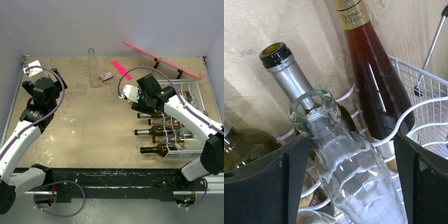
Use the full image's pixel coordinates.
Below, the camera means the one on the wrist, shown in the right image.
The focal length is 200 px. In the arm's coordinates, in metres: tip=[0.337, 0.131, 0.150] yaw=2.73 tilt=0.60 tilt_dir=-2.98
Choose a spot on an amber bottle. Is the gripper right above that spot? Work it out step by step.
Amber bottle: at (376, 79)
Going straight down, the gripper lands at: (351, 135)
Offset right in the image ≈ 0.078 m
Offset up in the image ≈ -0.004 m
Image right, in the arm's axes = (cos(yaw), sin(yaw)) = (cos(2.73), sin(2.73)) = (-0.916, 0.400)
Image up, in the arm's axes = (-sin(yaw), cos(yaw)) = (-0.400, -0.916)
Move = offset right × image right + offset up × image up = 0.078 × (-0.916, 0.400) + (-0.004) × (-0.400, -0.916) = (-0.070, 0.035) m
New position = tip + move = (0.337, 0.131) + (-0.070, 0.035) = (0.267, 0.166) m
Distance to move = √((-0.070)² + 0.035²) = 0.078 m
Lined up (within 0.02 m)? 0.078 ≥ 0.02, so no
